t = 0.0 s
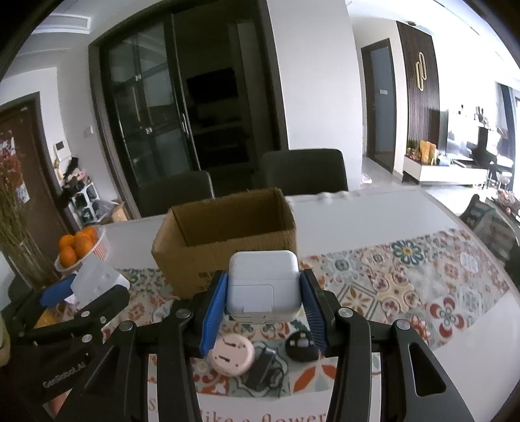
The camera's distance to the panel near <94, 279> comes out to 12.1 cm.
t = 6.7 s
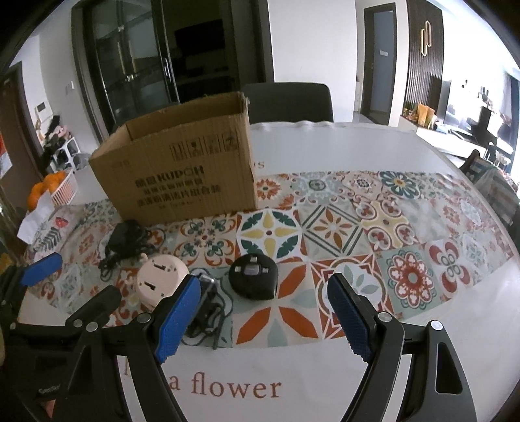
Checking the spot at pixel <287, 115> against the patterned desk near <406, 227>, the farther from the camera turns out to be the spot at pixel <287, 115>.
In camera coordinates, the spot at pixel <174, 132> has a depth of 19.5 cm.
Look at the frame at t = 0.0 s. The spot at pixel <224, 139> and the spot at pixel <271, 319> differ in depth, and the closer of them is the spot at pixel <271, 319>.
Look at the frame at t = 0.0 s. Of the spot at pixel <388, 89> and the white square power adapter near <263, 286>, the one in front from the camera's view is the white square power adapter near <263, 286>.
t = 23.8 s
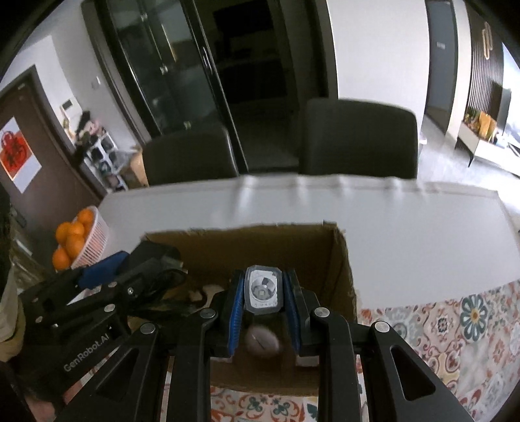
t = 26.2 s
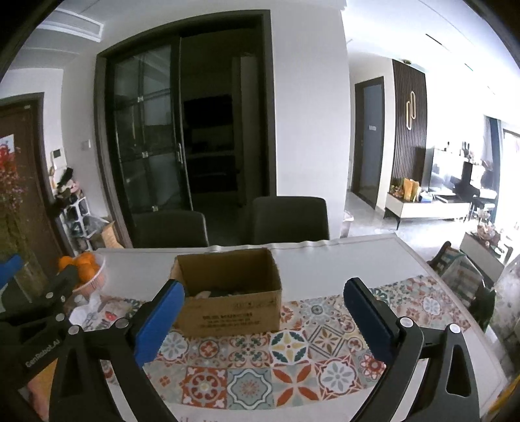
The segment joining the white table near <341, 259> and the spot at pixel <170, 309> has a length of 67.1 cm.
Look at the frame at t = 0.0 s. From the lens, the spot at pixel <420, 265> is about 34.9 cm away.
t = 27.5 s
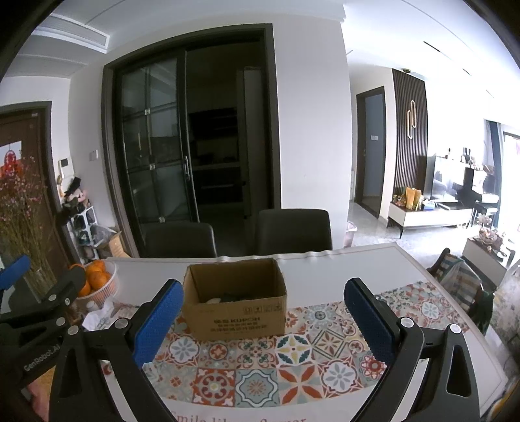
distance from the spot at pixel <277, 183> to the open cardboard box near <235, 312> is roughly 125.4 cm
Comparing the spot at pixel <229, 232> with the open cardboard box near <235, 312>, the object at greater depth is the spot at pixel <229, 232>.
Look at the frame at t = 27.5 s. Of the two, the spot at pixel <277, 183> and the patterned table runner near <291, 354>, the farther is the spot at pixel <277, 183>.
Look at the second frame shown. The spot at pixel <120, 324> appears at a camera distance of 18.7 cm.
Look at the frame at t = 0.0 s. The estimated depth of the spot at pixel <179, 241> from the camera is 40.8 cm.
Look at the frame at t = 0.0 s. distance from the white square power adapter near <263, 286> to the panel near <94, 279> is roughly 14.5 cm
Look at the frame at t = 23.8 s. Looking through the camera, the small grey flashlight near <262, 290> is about 10.2 cm away.
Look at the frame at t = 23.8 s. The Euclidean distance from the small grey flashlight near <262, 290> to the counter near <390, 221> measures 34.2 cm.
